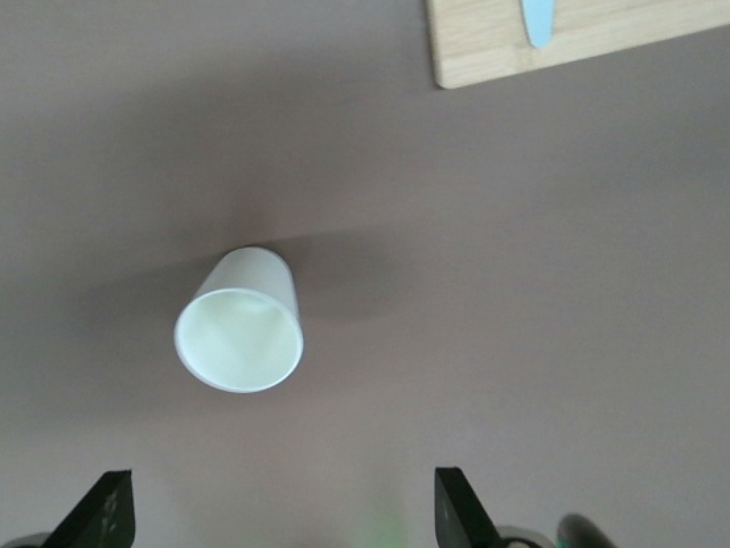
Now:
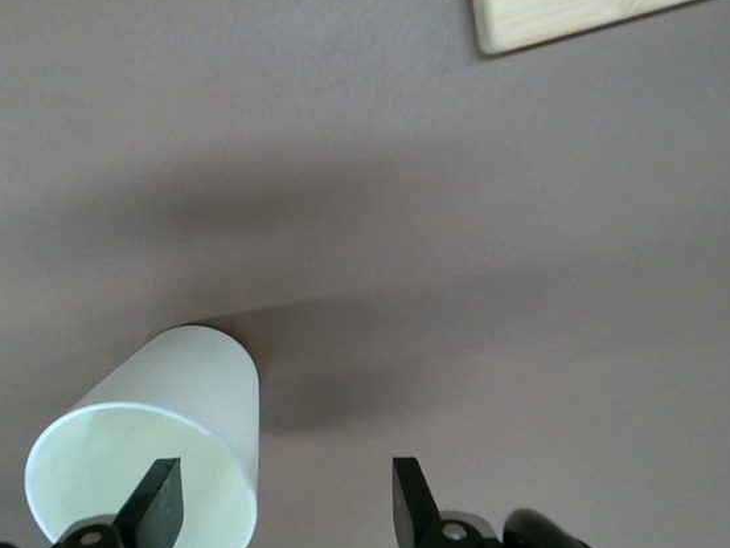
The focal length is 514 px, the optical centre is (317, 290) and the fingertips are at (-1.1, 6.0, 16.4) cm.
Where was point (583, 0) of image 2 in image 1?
[495, 63]
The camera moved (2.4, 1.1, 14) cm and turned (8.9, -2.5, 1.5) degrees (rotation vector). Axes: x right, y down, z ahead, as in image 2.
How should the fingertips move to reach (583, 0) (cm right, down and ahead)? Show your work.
In image 1: (495, 63)
Lens distortion: small
With the camera's turn undone = (495, 63) rotated by (-8.9, 2.5, -1.5) degrees = (505, 146)
Disparity in y = 146 - 0 = 146 px
Pixels from centre = 146 - 290 = -144 px
Depth = (focal length × move down - pixels from centre × move ahead) / disparity = (514 × 1.1 - (-144) × 14) / 146 = (565.4 - (-2016)) / 146 = 2581.4 / 146 = 17.7 cm
Right of the camera ≈ 9.3 cm
Down from the camera ≈ -10.1 cm
From the fingertips = (right, down, depth) - fingertips = (9.3, -10.1, 17.7) - (-1.1, 6.0, 16.4) = (10.4, -16.1, 1.3) cm
Between the fingers? no
